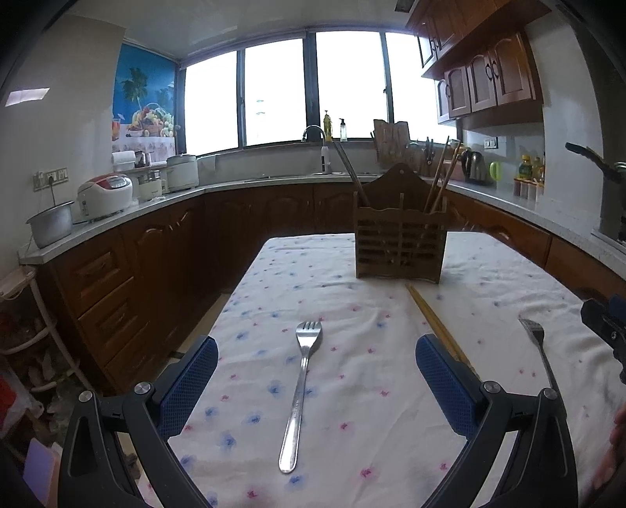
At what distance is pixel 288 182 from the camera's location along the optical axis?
4.244 ft

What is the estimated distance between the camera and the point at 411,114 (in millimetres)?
1523

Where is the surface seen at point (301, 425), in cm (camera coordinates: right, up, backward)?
(-0.8, -10.6, -13.7)

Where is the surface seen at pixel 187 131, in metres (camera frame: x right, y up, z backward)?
(-1.159, 1.179, -1.850)

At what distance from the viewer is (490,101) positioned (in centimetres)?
90.8

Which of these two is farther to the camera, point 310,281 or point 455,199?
point 455,199

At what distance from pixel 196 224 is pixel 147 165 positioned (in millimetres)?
716

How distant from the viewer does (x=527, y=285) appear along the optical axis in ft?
0.857

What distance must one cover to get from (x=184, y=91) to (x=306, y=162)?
1.443 meters

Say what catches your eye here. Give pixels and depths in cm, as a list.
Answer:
- tablecloth (352, 391): 16.2 cm

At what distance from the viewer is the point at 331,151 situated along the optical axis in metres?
1.640

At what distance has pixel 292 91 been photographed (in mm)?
1621

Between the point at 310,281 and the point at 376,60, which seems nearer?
the point at 310,281

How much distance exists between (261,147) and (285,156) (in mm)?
207

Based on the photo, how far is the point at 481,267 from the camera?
1.075ft

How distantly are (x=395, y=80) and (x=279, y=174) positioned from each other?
1166 mm

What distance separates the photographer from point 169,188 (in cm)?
150.8

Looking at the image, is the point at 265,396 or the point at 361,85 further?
the point at 361,85
